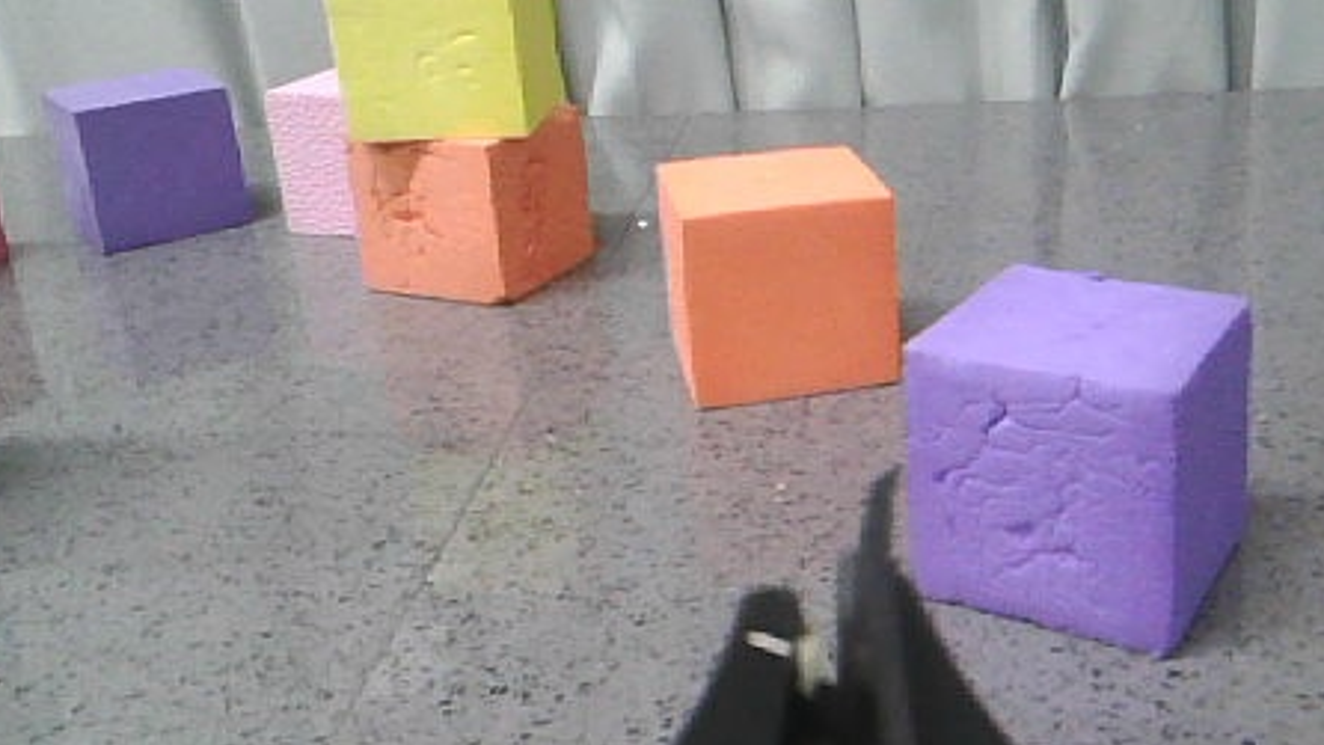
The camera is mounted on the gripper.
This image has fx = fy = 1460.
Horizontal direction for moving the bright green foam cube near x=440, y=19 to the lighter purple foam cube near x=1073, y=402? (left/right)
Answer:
right
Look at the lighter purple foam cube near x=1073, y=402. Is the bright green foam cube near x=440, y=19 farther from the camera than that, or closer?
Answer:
farther
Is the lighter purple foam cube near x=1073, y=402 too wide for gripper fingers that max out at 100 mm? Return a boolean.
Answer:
false
